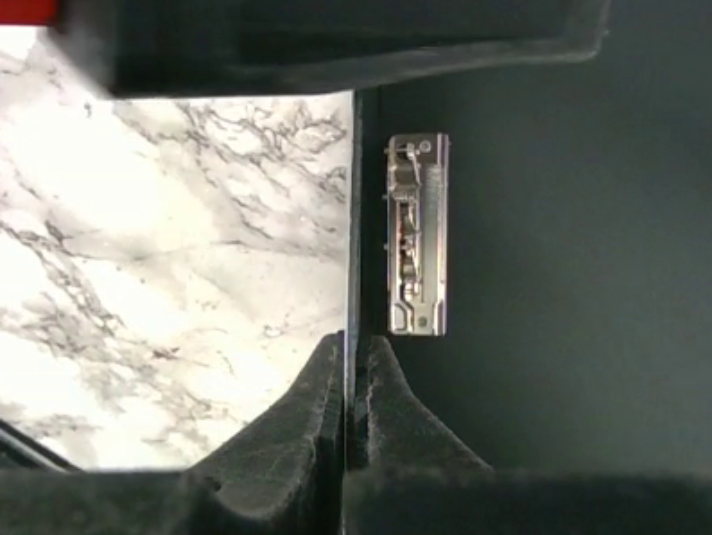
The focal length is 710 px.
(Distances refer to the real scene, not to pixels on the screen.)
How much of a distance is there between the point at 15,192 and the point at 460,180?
0.781 ft

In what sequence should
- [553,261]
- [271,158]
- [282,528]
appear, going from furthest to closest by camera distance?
[271,158], [553,261], [282,528]

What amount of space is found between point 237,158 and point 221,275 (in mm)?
61

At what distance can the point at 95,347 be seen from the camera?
37.5 cm

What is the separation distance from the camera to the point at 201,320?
36.7 cm

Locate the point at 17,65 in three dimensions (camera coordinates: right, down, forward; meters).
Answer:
(-0.184, -0.110, 0.387)

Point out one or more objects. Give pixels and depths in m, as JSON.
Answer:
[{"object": "folder", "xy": [653, 223], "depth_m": 0.332}]

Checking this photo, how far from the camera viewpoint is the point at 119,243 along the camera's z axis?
0.375m

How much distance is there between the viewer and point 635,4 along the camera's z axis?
33.7cm

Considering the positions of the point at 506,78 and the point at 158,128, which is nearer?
the point at 506,78

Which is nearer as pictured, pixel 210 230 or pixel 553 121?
pixel 553 121

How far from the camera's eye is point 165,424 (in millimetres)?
368

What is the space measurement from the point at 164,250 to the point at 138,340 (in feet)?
0.159

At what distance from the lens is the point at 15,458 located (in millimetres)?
377

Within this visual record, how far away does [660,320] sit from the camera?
331mm

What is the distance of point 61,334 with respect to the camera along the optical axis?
0.379 metres

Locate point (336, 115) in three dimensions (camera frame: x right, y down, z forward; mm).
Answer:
(-10, -77, 360)

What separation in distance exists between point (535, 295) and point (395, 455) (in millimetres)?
268
